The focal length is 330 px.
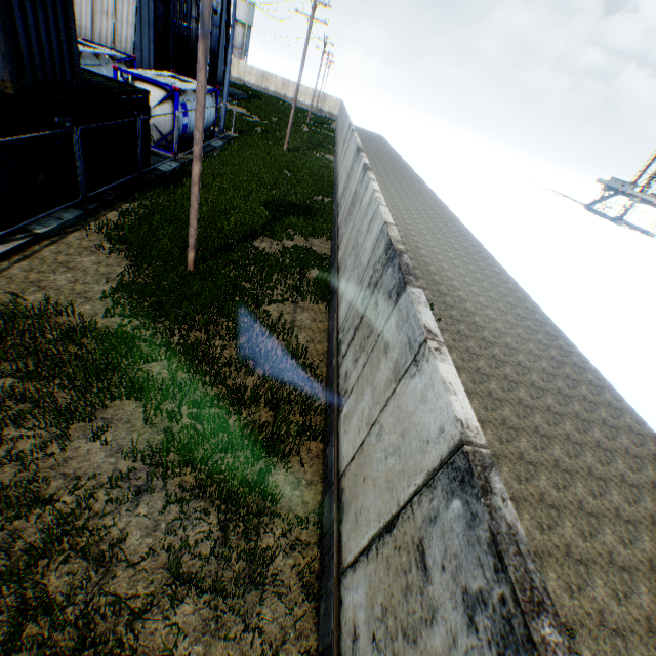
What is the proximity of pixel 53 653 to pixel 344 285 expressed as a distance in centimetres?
779

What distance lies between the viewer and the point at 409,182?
34.6 metres

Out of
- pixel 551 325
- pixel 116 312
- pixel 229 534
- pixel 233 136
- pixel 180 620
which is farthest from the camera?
pixel 233 136

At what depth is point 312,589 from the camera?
4.50 metres

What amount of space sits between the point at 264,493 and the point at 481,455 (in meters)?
4.07

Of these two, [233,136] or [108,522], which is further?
[233,136]

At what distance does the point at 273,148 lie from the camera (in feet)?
84.3

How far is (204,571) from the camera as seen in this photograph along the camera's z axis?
443 cm

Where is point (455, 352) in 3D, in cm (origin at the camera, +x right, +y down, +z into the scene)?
(420, 79, 1080)

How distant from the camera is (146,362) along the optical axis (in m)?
6.71

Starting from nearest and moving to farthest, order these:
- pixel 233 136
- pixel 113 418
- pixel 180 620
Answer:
pixel 180 620
pixel 113 418
pixel 233 136

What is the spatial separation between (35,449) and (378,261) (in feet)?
20.6

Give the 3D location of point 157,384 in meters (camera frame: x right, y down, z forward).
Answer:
(-3.36, 1.12, 6.46)

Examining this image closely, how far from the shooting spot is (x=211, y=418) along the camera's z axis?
244 inches

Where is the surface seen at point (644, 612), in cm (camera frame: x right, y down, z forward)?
(562, 505, 583)

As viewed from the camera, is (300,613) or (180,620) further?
(300,613)

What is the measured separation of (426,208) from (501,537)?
28440 mm

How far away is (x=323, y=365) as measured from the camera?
27.4 feet

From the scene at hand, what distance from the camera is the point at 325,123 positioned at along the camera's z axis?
53688 millimetres

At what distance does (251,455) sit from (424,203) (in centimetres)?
2813

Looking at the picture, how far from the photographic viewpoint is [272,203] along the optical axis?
15.2 metres

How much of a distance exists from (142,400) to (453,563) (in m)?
5.73

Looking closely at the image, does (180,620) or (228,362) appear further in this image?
(228,362)
